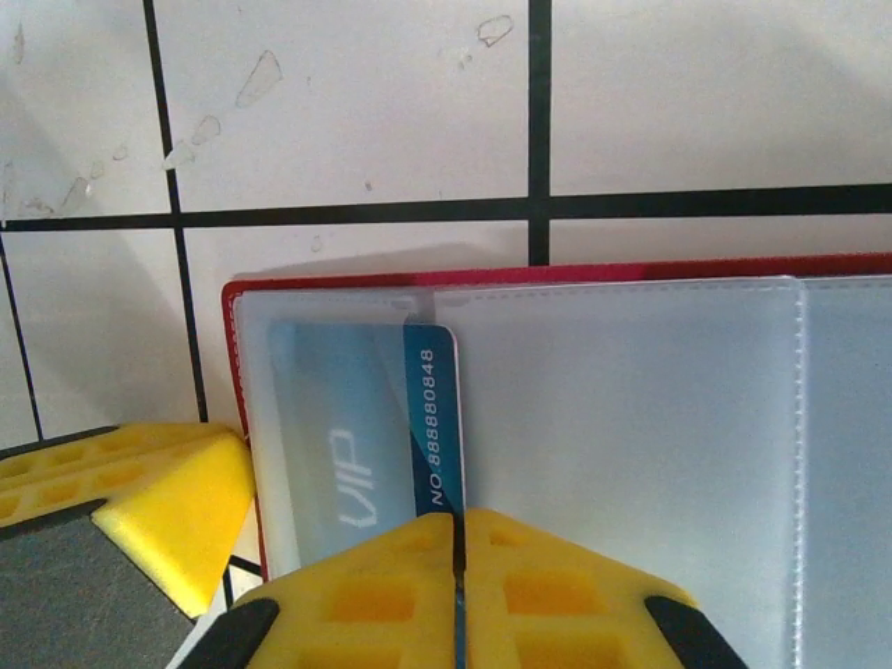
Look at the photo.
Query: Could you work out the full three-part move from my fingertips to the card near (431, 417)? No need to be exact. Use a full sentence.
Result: Getting the fingertips onto the card near (431, 417) requires moving 0 centimetres left, 1 centimetre up and 2 centimetres forward.
